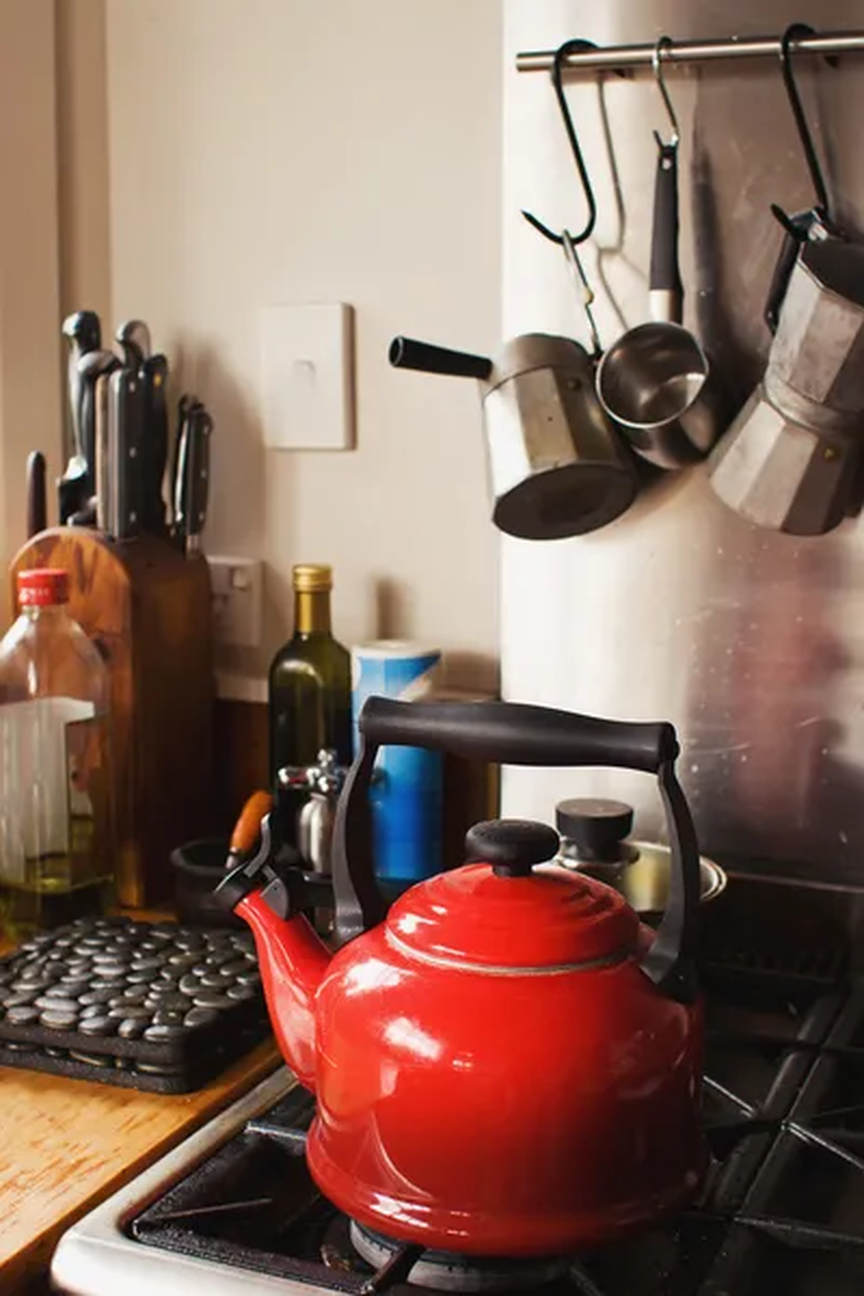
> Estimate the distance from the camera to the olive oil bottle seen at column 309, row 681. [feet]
4.9 ft.
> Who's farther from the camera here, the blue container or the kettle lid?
The blue container.
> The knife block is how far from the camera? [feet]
4.9 ft.
